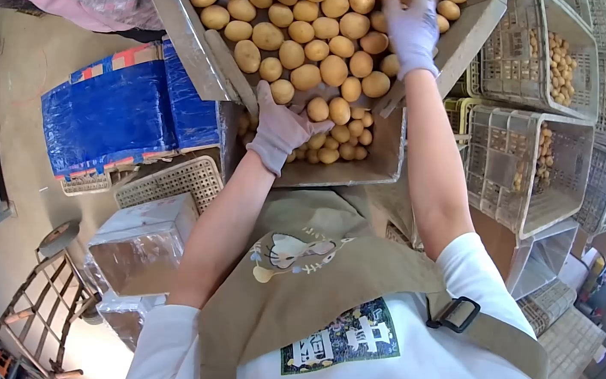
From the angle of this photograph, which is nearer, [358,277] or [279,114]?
[358,277]

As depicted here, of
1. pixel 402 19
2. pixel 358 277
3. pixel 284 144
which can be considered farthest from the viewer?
pixel 284 144

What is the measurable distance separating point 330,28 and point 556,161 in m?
1.196

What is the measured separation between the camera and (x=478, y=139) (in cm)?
72.1

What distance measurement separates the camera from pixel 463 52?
32.9 cm

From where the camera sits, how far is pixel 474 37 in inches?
12.35

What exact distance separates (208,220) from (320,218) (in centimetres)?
16.4

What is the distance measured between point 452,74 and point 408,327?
37.0 cm

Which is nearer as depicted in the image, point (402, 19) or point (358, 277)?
point (358, 277)

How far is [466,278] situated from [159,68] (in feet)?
3.239

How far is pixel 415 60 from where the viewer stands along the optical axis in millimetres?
282

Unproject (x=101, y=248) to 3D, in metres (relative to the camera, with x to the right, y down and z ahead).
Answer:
(-0.785, 0.240, 0.796)

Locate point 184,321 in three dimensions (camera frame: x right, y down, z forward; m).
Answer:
(-0.117, 0.130, 0.219)

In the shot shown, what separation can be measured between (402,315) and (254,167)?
0.887 ft

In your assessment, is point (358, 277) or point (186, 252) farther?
point (186, 252)

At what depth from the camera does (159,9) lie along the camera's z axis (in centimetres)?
26.0

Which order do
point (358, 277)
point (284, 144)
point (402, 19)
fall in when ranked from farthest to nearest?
point (284, 144) → point (402, 19) → point (358, 277)

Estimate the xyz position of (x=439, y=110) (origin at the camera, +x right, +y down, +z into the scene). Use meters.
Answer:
(0.172, -0.099, 0.294)

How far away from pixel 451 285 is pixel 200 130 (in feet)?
2.622

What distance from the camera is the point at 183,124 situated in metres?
0.799

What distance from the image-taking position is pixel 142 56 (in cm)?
71.7

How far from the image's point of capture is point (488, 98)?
72.6cm

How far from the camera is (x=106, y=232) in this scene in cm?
73.2
